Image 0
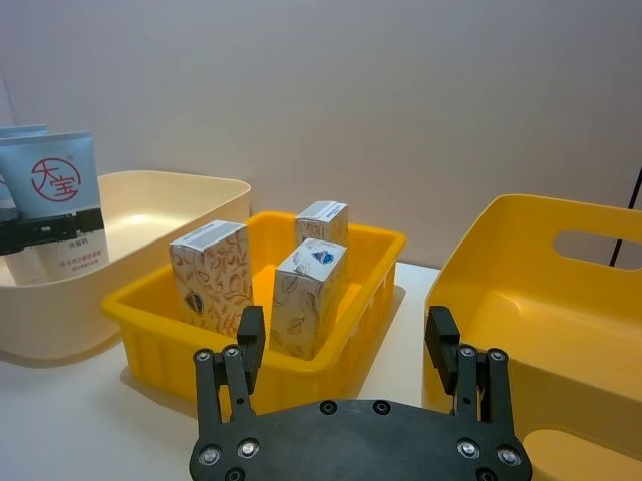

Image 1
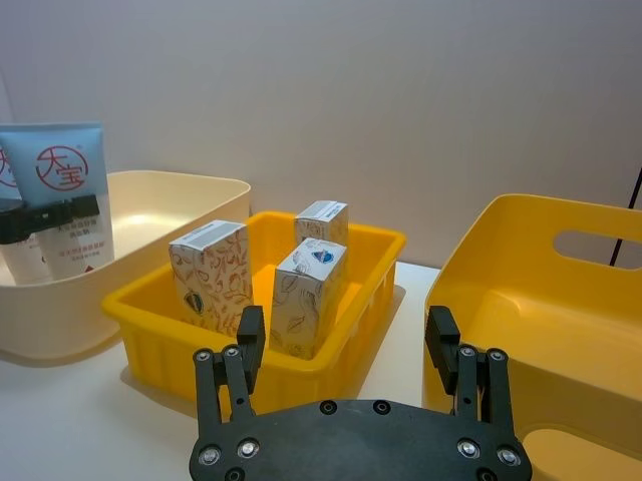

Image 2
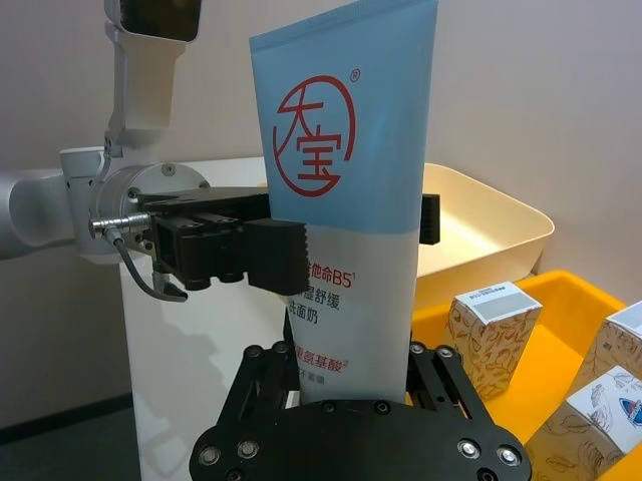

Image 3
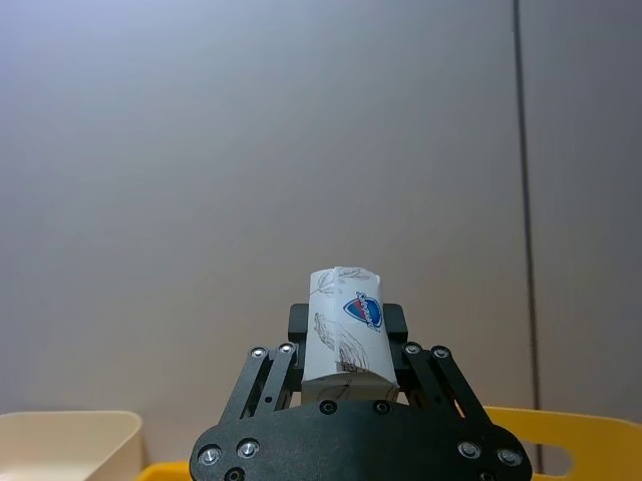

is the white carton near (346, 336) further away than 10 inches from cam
No.

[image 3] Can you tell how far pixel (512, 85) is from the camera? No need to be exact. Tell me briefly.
Depth: 15 inches.

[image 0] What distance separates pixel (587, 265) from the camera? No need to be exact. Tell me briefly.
Estimated at 15 inches.

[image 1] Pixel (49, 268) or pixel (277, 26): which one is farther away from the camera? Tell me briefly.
Farther: pixel (277, 26)

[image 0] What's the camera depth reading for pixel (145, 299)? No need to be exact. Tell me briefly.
About 12 inches.

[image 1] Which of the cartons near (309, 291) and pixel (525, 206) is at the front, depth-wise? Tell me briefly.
Closer: the cartons near (309, 291)

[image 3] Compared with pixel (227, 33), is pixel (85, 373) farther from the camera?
Yes.

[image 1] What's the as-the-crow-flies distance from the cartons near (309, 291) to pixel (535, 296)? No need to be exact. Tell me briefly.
11 inches

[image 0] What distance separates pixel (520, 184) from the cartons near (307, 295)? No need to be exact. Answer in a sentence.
My estimate is 12 inches.

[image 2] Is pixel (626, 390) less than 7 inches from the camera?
No.

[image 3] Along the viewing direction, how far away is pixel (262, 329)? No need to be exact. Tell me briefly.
18 inches, roughly.

